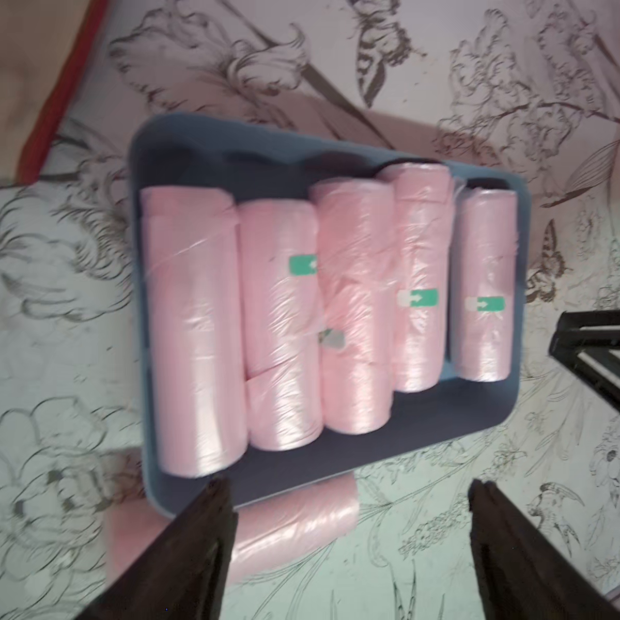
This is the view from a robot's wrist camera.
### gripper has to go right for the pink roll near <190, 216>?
No

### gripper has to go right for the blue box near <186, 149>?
No

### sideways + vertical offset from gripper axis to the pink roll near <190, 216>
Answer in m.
0.073 metres left and 0.051 metres up

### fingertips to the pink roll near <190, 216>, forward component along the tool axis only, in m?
0.091 metres

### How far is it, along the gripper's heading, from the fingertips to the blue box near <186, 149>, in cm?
13.3 centimetres

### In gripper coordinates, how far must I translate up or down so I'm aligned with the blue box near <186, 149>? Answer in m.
0.073 metres up

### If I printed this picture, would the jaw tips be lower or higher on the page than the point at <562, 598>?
Higher

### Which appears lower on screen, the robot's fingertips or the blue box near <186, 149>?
The robot's fingertips

